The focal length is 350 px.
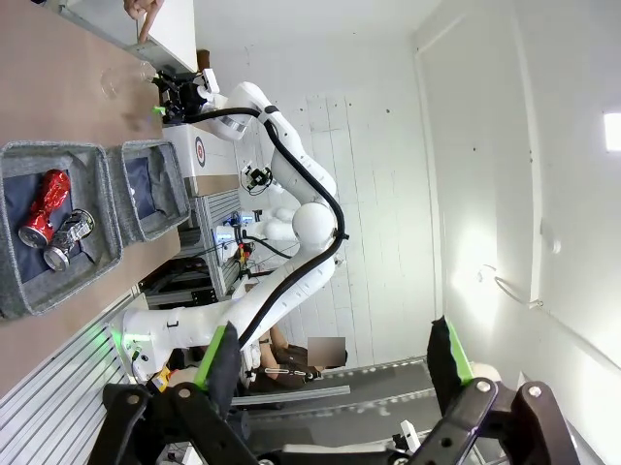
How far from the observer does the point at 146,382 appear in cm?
90.8

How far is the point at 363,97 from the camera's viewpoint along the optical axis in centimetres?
345.9

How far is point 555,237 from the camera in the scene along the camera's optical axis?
1.80m

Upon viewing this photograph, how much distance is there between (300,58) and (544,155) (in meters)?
2.59

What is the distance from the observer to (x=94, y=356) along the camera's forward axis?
72.0 centimetres

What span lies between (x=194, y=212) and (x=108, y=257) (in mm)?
1493

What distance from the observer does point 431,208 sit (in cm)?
377.4

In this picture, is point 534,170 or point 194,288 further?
point 194,288

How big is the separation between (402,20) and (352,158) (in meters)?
1.54

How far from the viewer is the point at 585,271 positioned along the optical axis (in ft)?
5.06

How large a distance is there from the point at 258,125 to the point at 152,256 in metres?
2.87

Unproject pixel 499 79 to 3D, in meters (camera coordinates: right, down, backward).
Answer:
(1.324, -1.128, -2.075)

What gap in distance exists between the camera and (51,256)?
436 mm

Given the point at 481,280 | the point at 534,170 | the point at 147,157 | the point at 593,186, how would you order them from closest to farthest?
1. the point at 147,157
2. the point at 593,186
3. the point at 534,170
4. the point at 481,280

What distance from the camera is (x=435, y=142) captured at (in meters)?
3.43

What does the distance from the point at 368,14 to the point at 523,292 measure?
2.71m

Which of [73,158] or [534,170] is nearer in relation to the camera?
[73,158]

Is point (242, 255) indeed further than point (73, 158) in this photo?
Yes

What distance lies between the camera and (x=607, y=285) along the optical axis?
1361mm

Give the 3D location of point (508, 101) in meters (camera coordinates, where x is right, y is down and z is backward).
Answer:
(1.345, -0.943, -2.024)

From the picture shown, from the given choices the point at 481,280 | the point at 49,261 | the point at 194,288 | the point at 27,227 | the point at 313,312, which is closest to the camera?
the point at 27,227

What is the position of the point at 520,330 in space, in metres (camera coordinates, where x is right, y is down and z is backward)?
(1.563, 0.696, -2.265)

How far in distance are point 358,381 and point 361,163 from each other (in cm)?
259.3
